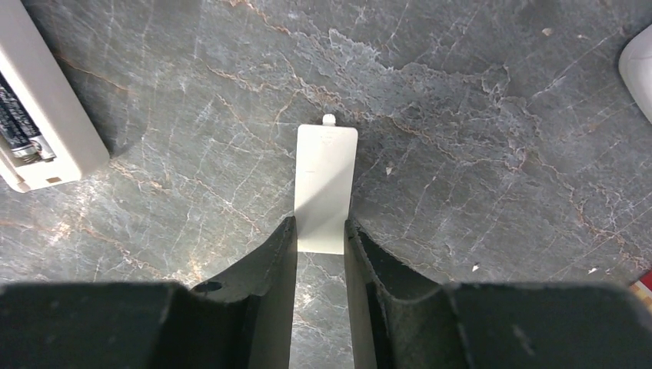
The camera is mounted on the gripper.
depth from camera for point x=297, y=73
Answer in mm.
approximately 129mm
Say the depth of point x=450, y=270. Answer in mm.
approximately 170mm
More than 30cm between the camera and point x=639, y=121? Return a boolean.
false
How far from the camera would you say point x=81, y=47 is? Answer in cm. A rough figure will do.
approximately 13cm
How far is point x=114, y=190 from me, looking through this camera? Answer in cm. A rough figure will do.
approximately 16cm
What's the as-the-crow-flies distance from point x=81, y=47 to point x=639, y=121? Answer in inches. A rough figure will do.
approximately 9in
